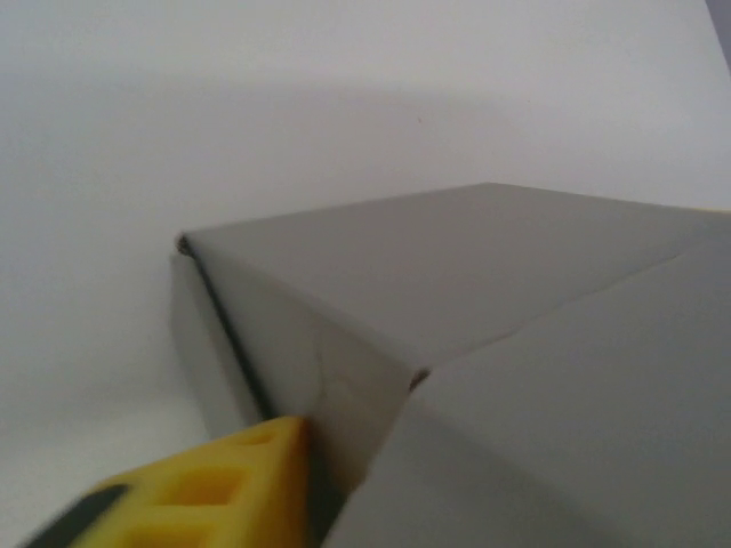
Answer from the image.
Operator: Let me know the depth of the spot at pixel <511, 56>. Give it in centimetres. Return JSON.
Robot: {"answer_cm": 29.0}
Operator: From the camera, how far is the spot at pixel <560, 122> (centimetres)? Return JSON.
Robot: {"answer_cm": 30.4}
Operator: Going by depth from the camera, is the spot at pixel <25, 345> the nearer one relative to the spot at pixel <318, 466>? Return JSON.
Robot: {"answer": false}
